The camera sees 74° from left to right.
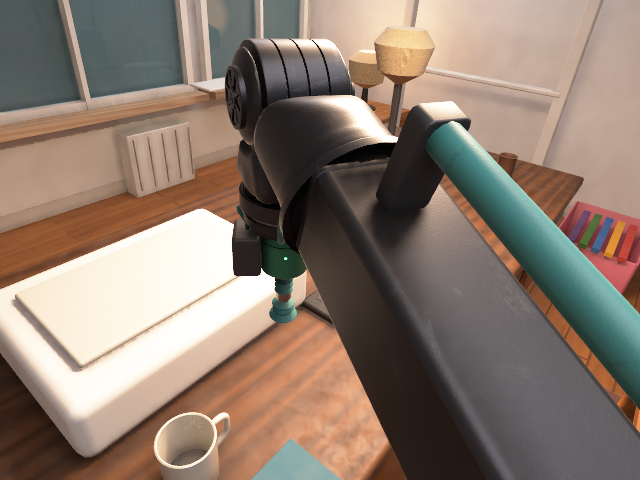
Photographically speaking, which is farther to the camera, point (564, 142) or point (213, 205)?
point (564, 142)

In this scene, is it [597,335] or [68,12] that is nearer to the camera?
[597,335]

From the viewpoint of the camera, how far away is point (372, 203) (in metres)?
0.181

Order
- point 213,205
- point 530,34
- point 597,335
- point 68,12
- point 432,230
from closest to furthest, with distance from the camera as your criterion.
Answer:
point 597,335 → point 432,230 → point 213,205 → point 68,12 → point 530,34

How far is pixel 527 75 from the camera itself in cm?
300.5

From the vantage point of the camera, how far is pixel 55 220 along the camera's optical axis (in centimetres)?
274.2

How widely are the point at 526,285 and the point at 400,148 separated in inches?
77.27

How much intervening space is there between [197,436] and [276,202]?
0.565 metres

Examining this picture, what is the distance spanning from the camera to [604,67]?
271.4 centimetres

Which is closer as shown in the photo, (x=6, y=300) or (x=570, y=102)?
(x=6, y=300)

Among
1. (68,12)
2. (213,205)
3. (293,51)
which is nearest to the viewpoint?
(293,51)

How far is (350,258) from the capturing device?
173mm

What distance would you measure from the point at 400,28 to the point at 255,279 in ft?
4.417

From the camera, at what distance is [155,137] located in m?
2.981

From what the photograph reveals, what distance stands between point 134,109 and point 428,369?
118.38 inches

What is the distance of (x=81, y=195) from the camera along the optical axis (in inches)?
113.53

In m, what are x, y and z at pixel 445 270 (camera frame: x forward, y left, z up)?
(0.164, -0.049, -0.012)

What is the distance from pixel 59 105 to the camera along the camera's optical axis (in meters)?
2.510

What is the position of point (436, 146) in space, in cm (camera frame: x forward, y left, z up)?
(14.8, -4.1, 3.3)

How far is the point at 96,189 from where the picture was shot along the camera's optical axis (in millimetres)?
2950

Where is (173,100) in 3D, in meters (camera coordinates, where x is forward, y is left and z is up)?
(2.927, 1.013, 0.965)

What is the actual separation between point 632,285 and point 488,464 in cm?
299.1

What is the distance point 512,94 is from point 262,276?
2.918 metres
